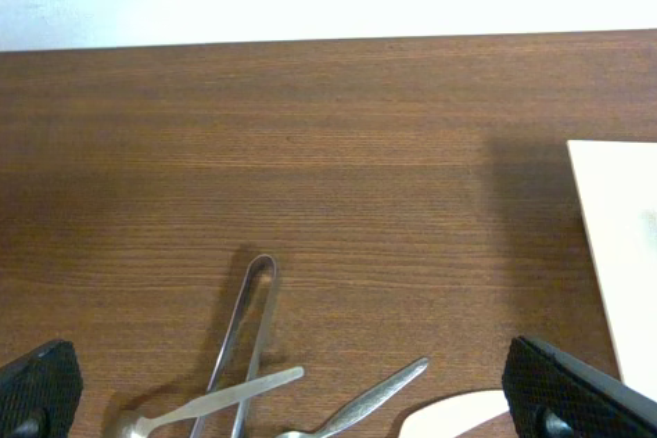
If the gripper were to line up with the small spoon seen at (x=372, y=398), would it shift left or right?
Right
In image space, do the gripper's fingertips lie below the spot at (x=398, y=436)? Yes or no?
No
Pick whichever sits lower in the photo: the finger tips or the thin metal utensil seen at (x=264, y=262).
The finger tips
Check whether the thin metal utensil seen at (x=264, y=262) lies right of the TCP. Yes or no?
No
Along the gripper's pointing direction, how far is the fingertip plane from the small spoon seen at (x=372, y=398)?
5.3 inches
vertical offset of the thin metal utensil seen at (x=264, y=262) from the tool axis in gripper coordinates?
4.6 inches down
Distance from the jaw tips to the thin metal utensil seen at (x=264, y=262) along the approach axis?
8.5 inches
